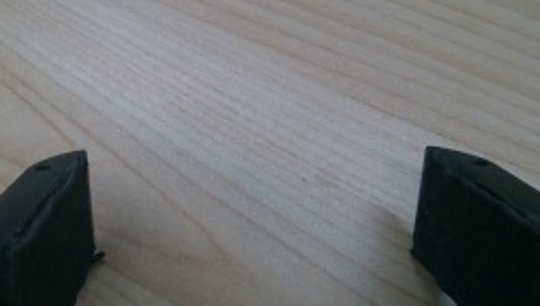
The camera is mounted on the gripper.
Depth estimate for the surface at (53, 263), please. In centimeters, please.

That's 6.8 centimeters.

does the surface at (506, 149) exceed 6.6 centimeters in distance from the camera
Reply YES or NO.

YES

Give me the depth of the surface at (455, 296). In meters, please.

Roughly 0.084 meters from the viewpoint.

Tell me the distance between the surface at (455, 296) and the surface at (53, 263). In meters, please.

Best guess: 0.066 meters.

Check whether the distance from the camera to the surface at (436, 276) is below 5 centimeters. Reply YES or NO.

NO

